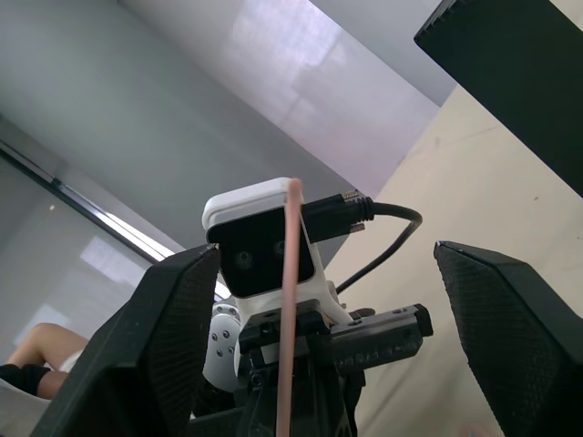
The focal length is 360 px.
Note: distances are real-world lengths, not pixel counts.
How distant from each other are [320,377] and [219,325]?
12.3 centimetres

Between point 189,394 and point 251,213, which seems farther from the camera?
point 251,213

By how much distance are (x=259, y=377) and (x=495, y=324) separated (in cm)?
9.5

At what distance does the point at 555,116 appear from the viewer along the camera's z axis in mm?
162

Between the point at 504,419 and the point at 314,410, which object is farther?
the point at 314,410

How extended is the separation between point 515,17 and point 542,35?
1.5cm

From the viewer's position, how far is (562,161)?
169mm

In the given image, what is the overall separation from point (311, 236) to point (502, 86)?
0.11 metres

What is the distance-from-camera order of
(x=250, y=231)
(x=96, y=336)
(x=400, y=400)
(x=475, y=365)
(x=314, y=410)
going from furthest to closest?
(x=400, y=400) → (x=250, y=231) → (x=314, y=410) → (x=475, y=365) → (x=96, y=336)

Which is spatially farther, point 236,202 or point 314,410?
point 236,202

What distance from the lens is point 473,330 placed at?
83 millimetres

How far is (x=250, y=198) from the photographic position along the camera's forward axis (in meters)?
0.16

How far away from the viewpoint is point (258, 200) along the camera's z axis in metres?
0.15

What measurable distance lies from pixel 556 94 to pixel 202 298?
174 millimetres

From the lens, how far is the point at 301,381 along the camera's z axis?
0.444ft

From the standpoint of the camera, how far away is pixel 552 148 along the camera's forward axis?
0.17 metres

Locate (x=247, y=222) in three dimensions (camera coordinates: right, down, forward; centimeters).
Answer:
(-1.9, 0.2, 15.2)

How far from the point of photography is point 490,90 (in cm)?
16.1

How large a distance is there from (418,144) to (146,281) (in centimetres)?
66.2

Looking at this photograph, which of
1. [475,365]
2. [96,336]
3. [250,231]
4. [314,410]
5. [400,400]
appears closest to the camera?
[96,336]

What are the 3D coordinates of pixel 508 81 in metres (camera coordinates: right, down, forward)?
(0.097, -0.061, 0.159)

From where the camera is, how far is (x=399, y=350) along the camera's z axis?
147 millimetres

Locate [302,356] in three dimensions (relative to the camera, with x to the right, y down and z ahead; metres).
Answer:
(0.004, 0.056, 0.145)
